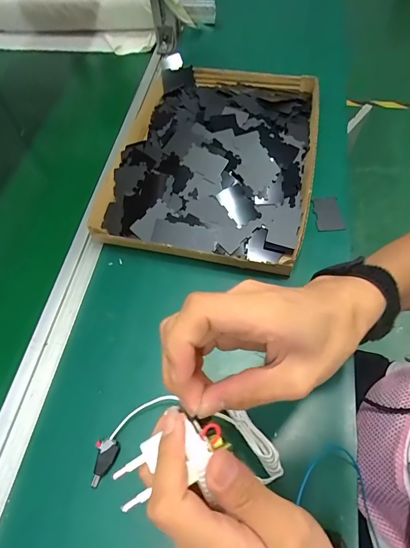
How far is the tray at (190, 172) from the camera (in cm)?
48.7
